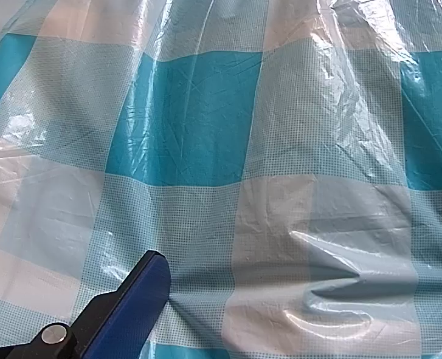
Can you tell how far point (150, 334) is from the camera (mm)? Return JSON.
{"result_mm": 101}
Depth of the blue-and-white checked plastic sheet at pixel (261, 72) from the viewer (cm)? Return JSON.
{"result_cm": 13.2}
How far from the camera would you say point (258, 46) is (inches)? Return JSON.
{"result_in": 5.5}
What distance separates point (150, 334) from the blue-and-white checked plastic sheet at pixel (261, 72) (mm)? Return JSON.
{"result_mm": 96}
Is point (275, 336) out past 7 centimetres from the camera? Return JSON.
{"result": true}
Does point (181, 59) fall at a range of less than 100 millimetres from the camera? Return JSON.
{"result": false}
